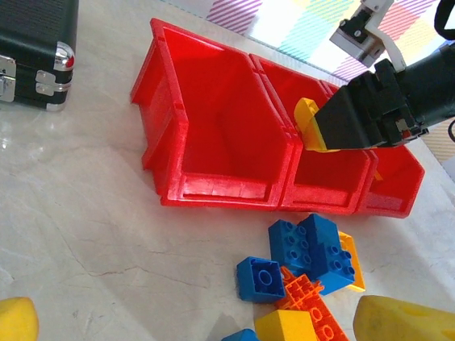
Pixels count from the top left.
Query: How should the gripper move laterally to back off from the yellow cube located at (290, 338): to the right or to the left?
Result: left
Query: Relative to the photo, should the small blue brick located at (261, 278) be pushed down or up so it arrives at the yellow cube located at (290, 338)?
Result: down
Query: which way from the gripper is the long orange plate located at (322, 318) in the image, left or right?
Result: right
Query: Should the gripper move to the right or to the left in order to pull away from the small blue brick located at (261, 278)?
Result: left
